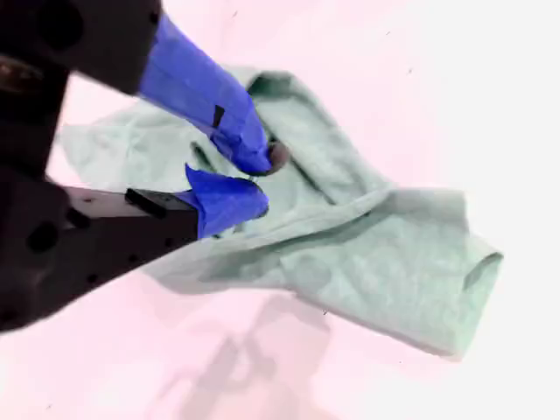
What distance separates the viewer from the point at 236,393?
0.21 metres

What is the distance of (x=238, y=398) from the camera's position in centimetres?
20.8

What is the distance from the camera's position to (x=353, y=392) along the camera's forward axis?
18.3 cm

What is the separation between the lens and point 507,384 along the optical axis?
15.8cm

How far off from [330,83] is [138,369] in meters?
0.23

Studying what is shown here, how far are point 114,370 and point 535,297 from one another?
0.815 feet

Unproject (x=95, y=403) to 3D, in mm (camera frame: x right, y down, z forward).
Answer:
(-131, 143, 249)

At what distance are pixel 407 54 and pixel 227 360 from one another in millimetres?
219

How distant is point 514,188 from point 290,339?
139 millimetres

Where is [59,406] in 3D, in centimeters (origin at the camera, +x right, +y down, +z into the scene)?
(-16.2, 15.1, 26.1)

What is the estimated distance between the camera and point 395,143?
210mm

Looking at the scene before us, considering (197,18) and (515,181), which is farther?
(197,18)

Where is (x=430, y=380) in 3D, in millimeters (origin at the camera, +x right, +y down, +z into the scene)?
(58, 87, 170)

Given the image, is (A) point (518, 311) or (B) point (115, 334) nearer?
(A) point (518, 311)

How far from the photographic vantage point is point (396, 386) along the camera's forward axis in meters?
0.18

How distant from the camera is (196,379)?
223 mm

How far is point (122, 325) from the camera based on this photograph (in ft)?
0.85

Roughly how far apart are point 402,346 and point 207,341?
115 millimetres

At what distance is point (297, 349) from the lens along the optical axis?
7.92 inches

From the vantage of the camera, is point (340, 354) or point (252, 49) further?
point (252, 49)

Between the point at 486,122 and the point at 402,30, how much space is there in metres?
0.08
